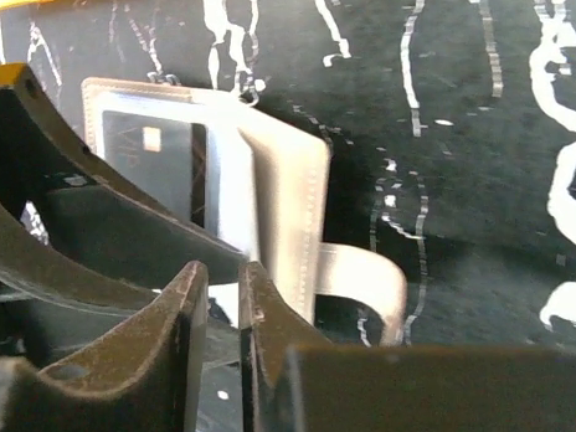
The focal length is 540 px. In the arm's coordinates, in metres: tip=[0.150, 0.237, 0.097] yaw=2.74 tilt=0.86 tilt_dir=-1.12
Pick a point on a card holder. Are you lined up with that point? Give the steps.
Card holder: at (314, 268)
Where the gripper would land if lowered vertically: (369, 197)
Gap right in the picture ≈ -0.011 m
Gap up in the picture ≈ -0.026 m
Picture right, in the arm's axes = (cos(yaw), sin(yaw)) = (cos(2.74), sin(2.74)) = (-0.920, 0.391)
Picture up, in the arm's axes = (-sin(yaw), cos(yaw)) = (-0.391, -0.920)
Move = gap right · picture right + gap up · picture up = -0.011 · (-0.920, 0.391) + (-0.026) · (-0.391, -0.920) = (0.020, 0.020) m
Target = tip + move = (0.150, 0.237) + (0.020, 0.020) = (0.170, 0.257) m
Length of the move = √(0.020² + 0.020²) = 0.028 m
Lined up (within 0.02 m)? 0.028 ≥ 0.02, so no
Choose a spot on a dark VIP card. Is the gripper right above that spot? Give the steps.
Dark VIP card: at (153, 147)
Where the gripper would land if lowered vertically: (369, 197)
Gap right in the picture ≈ -0.105 m
Gap up in the picture ≈ 0.007 m
Picture right, in the arm's axes = (cos(yaw), sin(yaw)) = (cos(2.74), sin(2.74)) = (-0.920, 0.391)
Picture up, in the arm's axes = (-sin(yaw), cos(yaw)) = (-0.391, -0.920)
Move = gap right · picture right + gap up · picture up = -0.105 · (-0.920, 0.391) + 0.007 · (-0.391, -0.920) = (0.094, -0.047) m
Target = tip + move = (0.150, 0.237) + (0.094, -0.047) = (0.244, 0.190) m
Length of the move = √(0.094² + (-0.047)²) = 0.105 m
Lined up (within 0.02 m)? 0.105 ≥ 0.02, so no
